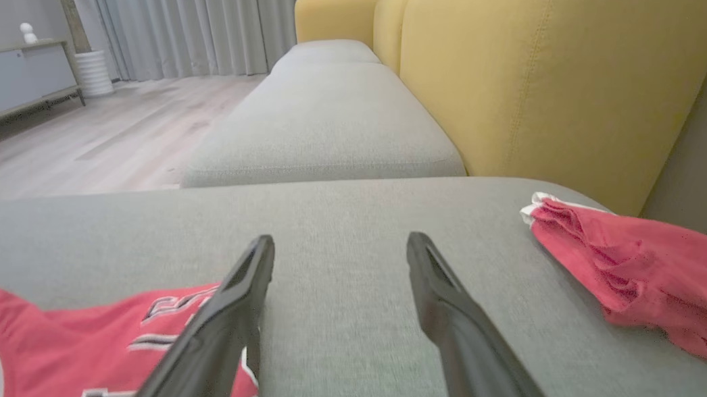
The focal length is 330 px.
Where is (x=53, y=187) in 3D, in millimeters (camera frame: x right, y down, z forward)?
(-1265, -50, 1312)

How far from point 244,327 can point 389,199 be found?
33.9 cm

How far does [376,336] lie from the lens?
233 millimetres

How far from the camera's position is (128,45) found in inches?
132.55

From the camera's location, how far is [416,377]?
20.9 centimetres

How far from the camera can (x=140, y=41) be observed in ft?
11.044

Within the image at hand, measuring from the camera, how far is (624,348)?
232 millimetres

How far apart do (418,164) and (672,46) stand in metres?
0.400

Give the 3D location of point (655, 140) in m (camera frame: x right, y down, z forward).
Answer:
(0.502, -0.096, 0.568)

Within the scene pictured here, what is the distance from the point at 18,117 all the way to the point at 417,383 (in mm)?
3542

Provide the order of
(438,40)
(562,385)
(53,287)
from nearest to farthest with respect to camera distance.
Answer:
(562,385), (53,287), (438,40)

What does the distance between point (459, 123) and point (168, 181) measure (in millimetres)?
1149

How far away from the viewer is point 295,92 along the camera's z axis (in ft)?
3.218

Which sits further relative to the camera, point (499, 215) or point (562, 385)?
point (499, 215)

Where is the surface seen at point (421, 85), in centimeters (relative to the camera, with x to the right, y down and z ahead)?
(21.7, -36.2, 110.0)

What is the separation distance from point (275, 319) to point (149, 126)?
7.307 ft

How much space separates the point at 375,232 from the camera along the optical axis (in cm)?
34.1

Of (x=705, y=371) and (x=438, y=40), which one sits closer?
(x=705, y=371)

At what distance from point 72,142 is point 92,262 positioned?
2088 millimetres

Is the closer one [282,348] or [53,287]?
[282,348]

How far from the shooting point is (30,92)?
2.087m

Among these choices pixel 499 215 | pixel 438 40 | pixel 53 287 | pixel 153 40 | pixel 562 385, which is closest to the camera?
pixel 562 385

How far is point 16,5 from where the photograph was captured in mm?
2292
